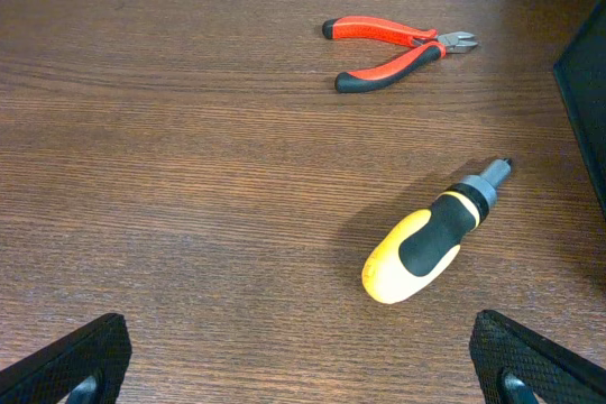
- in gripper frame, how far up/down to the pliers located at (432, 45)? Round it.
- 0.06 m up.
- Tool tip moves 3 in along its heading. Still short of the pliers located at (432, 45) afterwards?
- Yes.
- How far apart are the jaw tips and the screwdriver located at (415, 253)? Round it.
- 0.09 m.
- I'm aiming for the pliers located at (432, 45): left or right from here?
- Right.
